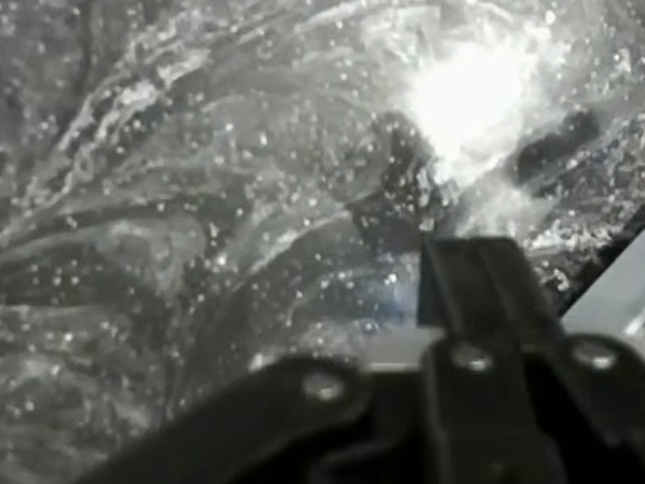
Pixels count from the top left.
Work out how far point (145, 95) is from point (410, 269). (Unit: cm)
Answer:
Just about 8.2 centimetres.
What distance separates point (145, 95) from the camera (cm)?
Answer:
Its depth is about 21.8 centimetres.
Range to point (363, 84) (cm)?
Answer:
About 24.2 centimetres.
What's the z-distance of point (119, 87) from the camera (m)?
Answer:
It's roughly 0.214 metres from the lens.
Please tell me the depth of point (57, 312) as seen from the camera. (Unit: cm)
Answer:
The camera is 22.2 centimetres from point (57, 312).
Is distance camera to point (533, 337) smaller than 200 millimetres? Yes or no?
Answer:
yes
